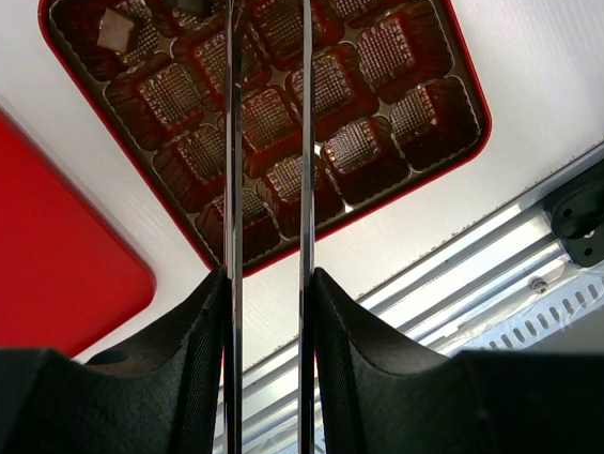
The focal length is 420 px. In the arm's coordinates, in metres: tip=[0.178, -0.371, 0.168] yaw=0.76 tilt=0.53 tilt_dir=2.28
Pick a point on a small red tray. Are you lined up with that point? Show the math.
Small red tray: at (33, 271)
Where the gripper would land: (263, 183)
Error right in the picture ≈ -0.172 m
Error up in the picture ≈ -0.069 m
Picture right, in the arm's axes = (cos(yaw), sin(yaw)) = (cos(0.76), sin(0.76)) = (0.725, 0.689)
Picture up, in the arm's axes = (-sin(yaw), cos(yaw)) = (-0.689, 0.725)
Move = error right × picture right + error up × picture up = -0.172 × (0.725, 0.689) + (-0.069) × (-0.689, 0.725) = (-0.077, -0.169) m
Target = tip + move = (0.178, -0.371) + (-0.077, -0.169) = (0.101, -0.540) m
Length of the move = √((-0.077)² + (-0.169)²) = 0.186 m
Lined up (within 0.02 m)? 0.186 ≥ 0.02, so no
